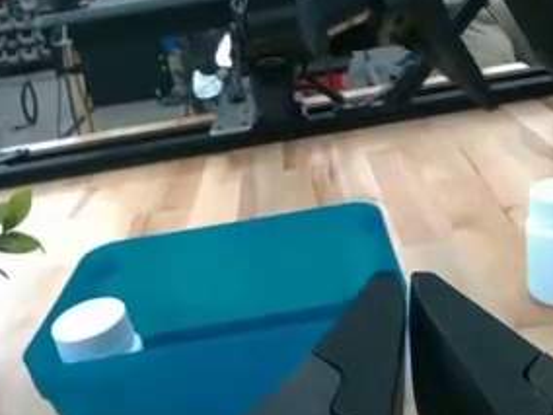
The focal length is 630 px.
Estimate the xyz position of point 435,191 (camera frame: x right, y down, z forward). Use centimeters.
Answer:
(14.8, -1.5, 57.1)

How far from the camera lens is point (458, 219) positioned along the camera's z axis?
1.680 feet

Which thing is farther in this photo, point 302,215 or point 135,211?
point 135,211

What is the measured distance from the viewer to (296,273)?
1.412 ft

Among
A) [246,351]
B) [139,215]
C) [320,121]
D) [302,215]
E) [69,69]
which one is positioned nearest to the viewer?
[246,351]

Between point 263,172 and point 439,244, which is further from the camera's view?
point 263,172

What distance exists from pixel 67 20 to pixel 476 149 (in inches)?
33.06

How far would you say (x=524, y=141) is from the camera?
2.138ft

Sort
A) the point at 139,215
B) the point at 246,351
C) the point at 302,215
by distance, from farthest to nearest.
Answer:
the point at 139,215
the point at 302,215
the point at 246,351

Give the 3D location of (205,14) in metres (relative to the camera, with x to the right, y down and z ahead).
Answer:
(-0.126, -0.351, 1.156)

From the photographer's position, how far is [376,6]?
1.102ft

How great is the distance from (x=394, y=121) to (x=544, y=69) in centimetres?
22.5

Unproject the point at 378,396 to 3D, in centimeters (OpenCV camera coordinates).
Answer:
(1.0, 1.9, 6.4)

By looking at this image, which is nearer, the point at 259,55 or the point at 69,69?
the point at 259,55

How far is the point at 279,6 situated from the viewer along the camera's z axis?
0.669 metres

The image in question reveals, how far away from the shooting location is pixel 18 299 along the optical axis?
20.97 inches

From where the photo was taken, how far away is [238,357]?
11.89 inches

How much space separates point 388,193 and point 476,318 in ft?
1.676

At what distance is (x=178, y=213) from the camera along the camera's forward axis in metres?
0.643

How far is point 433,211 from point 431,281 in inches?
17.80

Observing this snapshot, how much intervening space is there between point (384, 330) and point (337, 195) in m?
0.532

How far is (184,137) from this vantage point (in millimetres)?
809

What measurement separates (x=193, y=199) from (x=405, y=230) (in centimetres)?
24.8
